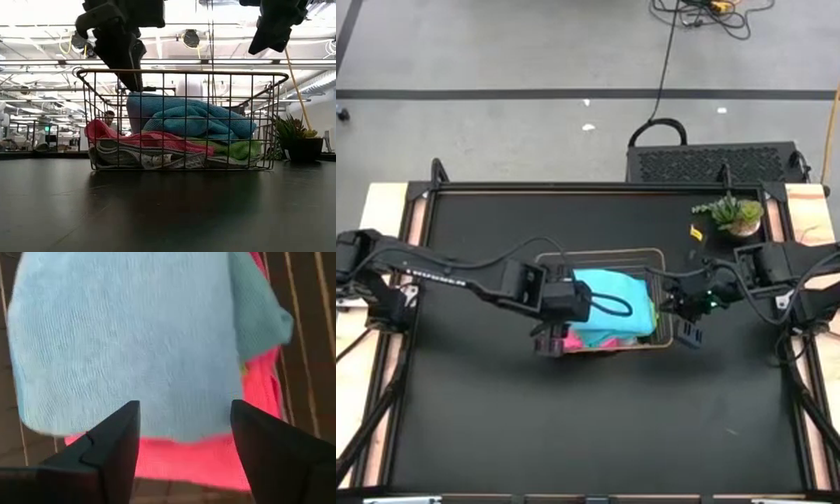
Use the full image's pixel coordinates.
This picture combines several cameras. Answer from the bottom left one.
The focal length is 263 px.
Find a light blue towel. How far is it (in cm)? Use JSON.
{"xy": [120, 325], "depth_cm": 13.9}
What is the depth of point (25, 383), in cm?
15.4
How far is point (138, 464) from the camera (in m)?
0.157
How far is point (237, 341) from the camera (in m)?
0.137
